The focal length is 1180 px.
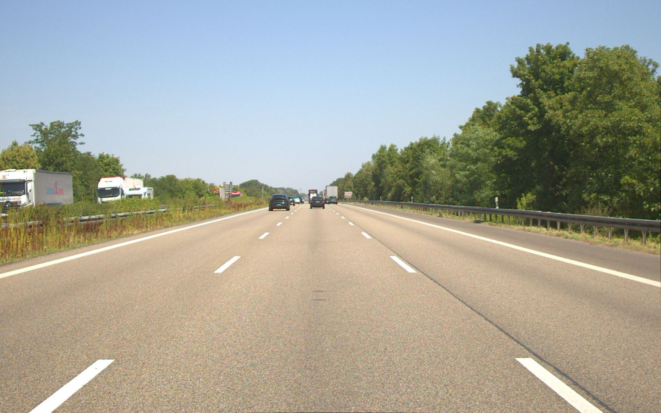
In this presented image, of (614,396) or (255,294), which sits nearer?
(614,396)

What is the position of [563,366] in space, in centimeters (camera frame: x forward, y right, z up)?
(1043, 208, -145)

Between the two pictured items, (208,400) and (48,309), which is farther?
(48,309)

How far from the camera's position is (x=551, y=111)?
58818 millimetres

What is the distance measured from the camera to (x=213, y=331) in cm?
1292

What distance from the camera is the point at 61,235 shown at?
108ft

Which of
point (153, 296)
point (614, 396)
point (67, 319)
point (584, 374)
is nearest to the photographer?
point (614, 396)

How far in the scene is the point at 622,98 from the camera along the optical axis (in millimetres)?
51932

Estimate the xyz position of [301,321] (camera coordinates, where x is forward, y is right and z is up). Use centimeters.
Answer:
(1396, -32, -141)

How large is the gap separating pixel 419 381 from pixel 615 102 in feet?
149

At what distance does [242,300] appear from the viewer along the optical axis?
16.9m

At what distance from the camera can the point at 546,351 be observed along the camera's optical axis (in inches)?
450

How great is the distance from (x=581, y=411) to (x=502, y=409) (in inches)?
21.7

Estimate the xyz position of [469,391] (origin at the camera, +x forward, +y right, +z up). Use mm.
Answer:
(9203, 1103, -1469)

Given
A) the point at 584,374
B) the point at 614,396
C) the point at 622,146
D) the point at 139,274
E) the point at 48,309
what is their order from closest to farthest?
the point at 614,396
the point at 584,374
the point at 48,309
the point at 139,274
the point at 622,146

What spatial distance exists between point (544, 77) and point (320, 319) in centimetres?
4761

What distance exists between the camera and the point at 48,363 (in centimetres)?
1055

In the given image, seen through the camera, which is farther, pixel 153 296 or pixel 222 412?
pixel 153 296

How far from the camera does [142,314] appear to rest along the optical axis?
1482 cm

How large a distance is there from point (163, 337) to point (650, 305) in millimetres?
7222

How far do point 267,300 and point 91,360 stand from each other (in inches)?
245

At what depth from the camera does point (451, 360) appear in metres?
10.7

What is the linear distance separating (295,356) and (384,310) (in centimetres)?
447
